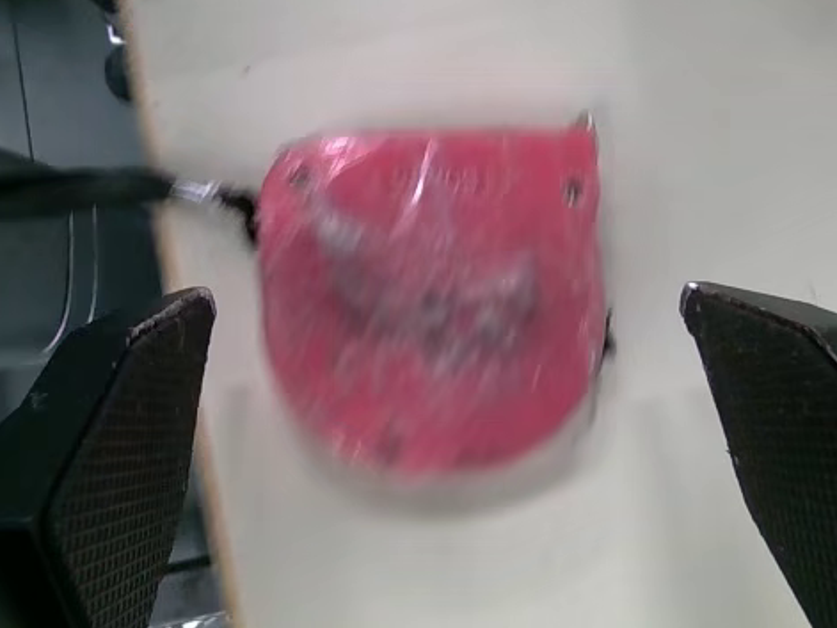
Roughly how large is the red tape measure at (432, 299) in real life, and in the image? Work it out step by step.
True span ~ 5.5 cm
Edge pixels: (423, 130), (442, 475)
Span in the image = sqrt((442 - 423)**2 + (475 - 130)**2) = 346 px
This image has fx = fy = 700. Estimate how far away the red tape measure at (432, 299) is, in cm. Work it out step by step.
Depth = focal length * true span / span in the image = 700 * 5.5 / 346 = 11.1 cm
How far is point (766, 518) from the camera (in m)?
0.079
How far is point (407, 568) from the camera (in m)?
0.123
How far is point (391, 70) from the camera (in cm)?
13.3
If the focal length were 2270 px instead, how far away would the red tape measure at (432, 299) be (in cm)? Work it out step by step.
Depth = focal length * true span / span in the image = 2270 * 5.5 / 346 = 36.1 cm
